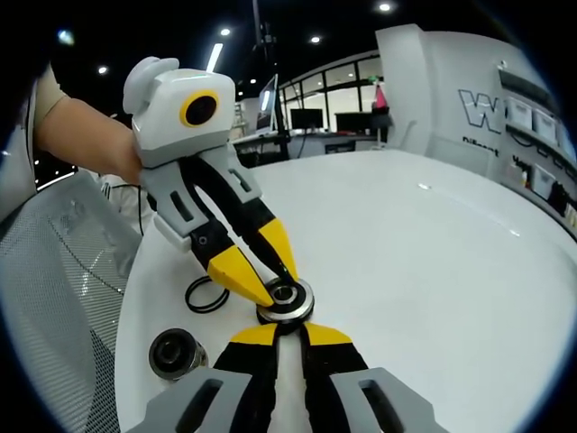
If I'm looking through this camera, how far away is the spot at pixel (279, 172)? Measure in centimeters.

About 53.1 cm

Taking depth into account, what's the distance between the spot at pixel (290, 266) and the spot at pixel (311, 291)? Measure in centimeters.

About 2.4 cm

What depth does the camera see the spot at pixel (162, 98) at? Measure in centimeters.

About 6.3 cm

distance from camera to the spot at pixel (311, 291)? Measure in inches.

About 5.2 in

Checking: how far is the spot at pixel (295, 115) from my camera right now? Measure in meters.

About 2.147 m

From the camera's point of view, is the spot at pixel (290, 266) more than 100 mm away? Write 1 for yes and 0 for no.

1

